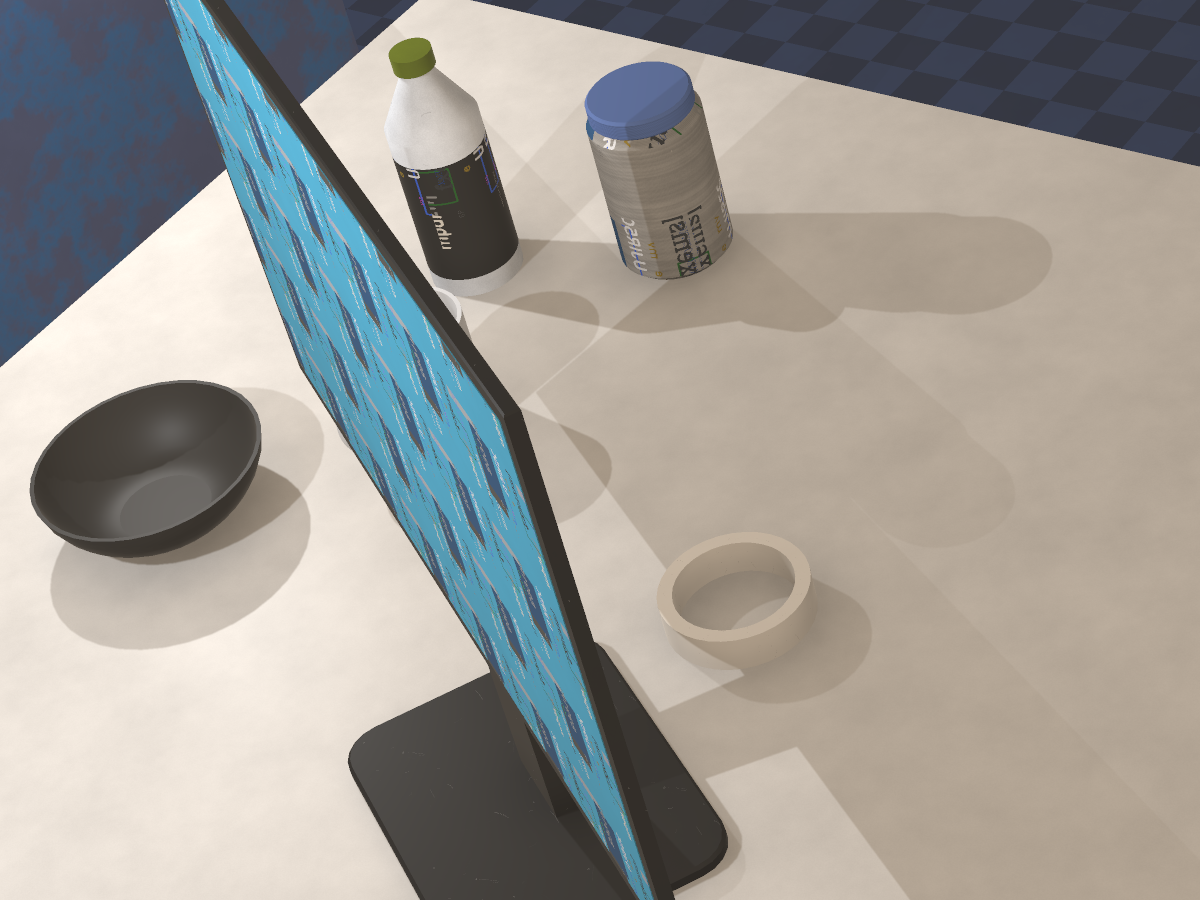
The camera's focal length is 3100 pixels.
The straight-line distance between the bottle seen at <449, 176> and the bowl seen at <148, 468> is 0.9 feet.
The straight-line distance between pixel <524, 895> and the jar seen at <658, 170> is 1.9 feet.
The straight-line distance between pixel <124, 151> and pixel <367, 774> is 2.6 feet.
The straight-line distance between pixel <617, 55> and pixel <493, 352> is 1.2 feet.
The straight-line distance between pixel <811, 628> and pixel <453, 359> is 1.9 feet.
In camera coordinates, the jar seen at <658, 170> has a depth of 6.9 feet.
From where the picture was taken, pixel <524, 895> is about 5.7 feet away.
